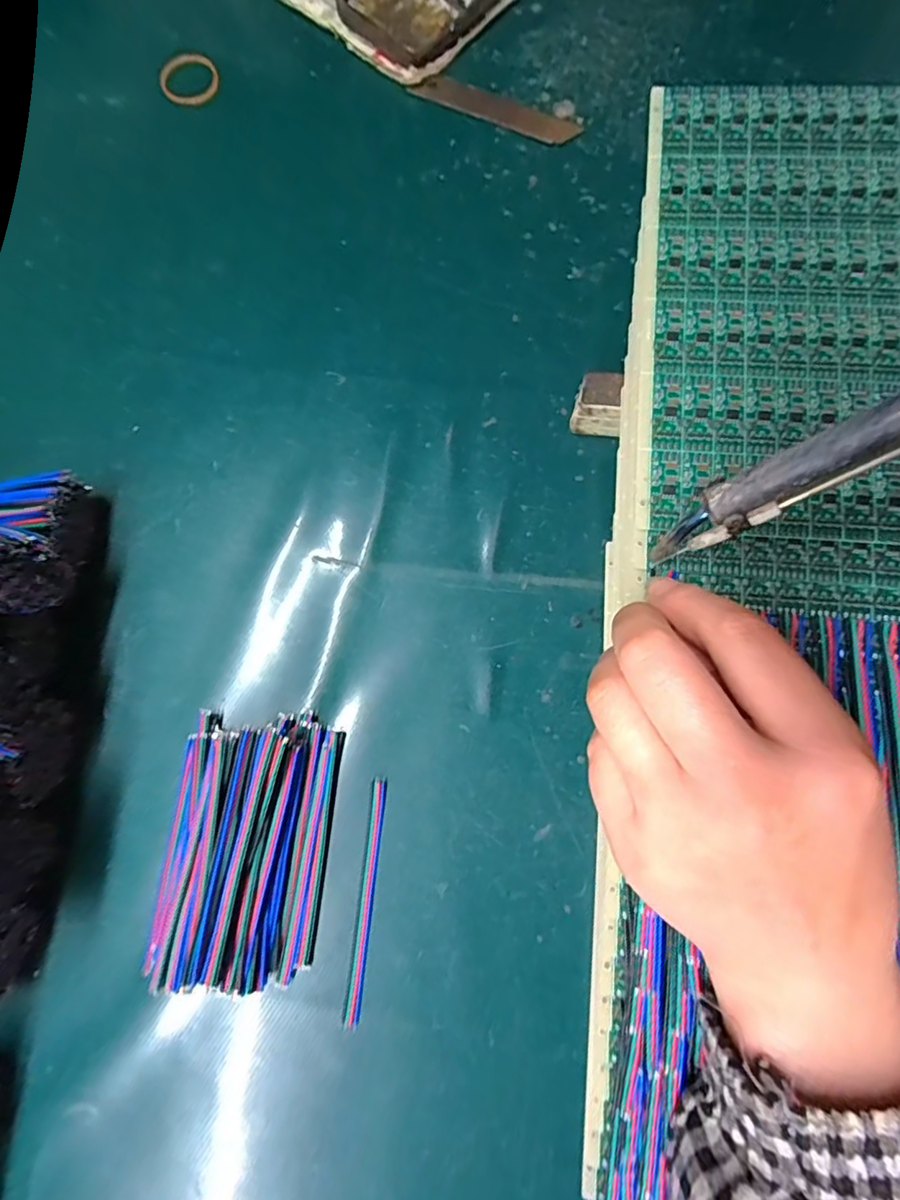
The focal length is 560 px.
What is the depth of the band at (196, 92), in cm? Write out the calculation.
Edges: (158, 80), (220, 80)
Physical size ≈ 3.5 cm
Size in pixels = 220 − 158 = 62 px
Depth = focal length × physical size ÷ size in pixels = 560 × 3.5 ÷ 62 = 31.6 cm
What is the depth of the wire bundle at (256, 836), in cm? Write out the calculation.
Edges: (278, 718), (233, 994)
Physical size ≈ 11.7 cm
Size in pixels = √((278 − 233)² + (994 − 718)²) = 280 px
Depth = focal length × physical size ÷ size in pixels = 560 × 11.7 ÷ 280 = 23.4 cm
